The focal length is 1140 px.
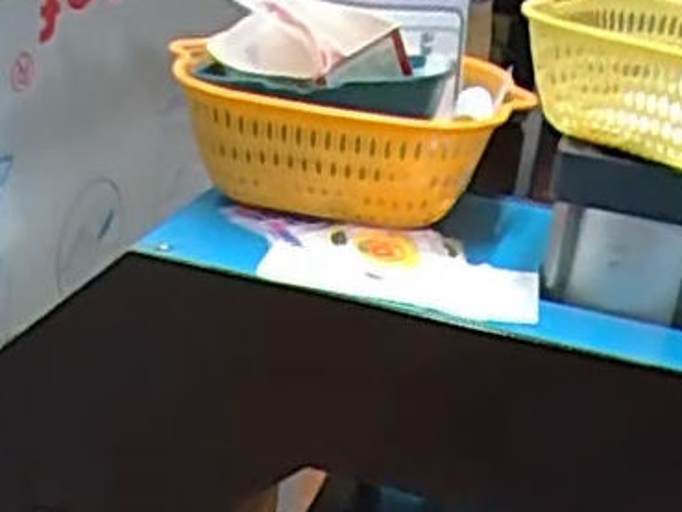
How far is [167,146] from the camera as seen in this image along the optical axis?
132.0 centimetres

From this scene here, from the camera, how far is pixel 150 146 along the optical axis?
129.9 centimetres

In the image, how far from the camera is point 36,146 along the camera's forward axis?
1.123m

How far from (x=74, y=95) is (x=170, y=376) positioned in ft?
1.466

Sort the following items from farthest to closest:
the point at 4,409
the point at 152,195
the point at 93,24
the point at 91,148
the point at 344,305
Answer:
the point at 152,195 > the point at 91,148 > the point at 93,24 > the point at 4,409 > the point at 344,305

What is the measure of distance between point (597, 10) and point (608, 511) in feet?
1.147

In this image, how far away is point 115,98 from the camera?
1.170 metres

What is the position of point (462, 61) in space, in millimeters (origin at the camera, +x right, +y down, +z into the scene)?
(94, -149, 893)

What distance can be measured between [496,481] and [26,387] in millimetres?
328

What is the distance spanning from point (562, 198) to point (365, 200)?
0.141 metres

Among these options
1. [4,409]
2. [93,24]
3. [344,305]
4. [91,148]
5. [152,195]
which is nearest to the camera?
[344,305]

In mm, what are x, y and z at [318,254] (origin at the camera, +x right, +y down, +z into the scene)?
(-14, -1, 726)

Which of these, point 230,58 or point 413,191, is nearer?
point 413,191

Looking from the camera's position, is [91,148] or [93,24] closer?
[93,24]

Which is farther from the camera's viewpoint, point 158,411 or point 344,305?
point 158,411

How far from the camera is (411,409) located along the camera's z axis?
748 millimetres

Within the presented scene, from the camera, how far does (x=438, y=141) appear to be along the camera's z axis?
2.377 feet

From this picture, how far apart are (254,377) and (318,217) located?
0.405 ft

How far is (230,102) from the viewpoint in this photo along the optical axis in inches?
29.53

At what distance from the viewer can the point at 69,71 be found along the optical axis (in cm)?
105.5

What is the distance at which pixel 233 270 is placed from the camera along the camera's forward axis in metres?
0.708

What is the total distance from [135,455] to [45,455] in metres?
0.062

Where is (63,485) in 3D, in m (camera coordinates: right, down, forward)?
(-0.198, 0.164, 0.810)
